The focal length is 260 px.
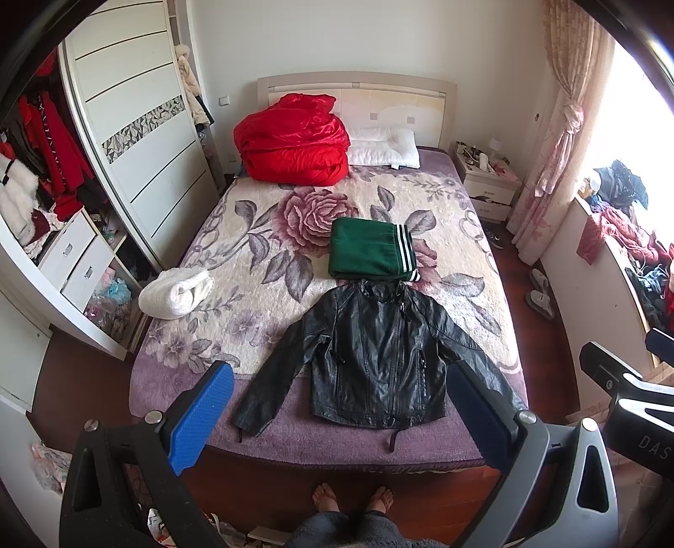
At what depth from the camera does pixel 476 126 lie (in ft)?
5.812

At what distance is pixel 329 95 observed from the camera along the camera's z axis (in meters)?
1.796

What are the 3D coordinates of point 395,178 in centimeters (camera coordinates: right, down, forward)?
(45.6, -74.9, 170.6)

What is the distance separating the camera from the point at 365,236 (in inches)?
48.46

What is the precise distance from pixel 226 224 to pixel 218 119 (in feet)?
5.591

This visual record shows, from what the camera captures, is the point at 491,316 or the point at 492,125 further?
the point at 492,125

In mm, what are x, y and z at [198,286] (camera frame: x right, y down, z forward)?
(-669, 24, 1145)

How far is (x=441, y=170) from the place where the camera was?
1.797 metres

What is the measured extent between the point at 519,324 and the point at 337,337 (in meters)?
1.312

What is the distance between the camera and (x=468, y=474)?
951 mm

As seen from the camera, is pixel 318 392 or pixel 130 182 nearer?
pixel 318 392

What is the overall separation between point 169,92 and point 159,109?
0.710 ft

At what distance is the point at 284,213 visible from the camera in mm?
1510

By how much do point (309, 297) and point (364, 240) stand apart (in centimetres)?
38.1

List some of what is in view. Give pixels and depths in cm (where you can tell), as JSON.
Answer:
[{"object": "white pillow", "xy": [386, 148], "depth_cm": 186.8}, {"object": "bed", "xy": [485, 236]}]

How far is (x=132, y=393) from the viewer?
2.781 feet

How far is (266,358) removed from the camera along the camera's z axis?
0.975m

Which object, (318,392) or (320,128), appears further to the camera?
(320,128)
